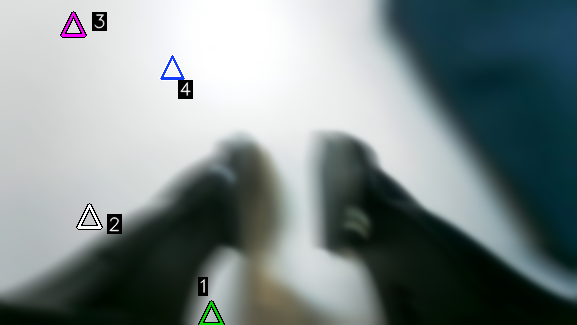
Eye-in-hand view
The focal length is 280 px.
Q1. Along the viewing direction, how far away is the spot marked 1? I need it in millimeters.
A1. 121

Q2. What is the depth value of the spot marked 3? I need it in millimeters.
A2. 114

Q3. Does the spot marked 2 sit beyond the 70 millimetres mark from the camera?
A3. Yes.

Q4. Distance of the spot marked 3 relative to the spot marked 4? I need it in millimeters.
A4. 46

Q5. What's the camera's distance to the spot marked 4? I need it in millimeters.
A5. 113

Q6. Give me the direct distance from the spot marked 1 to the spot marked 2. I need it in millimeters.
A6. 68

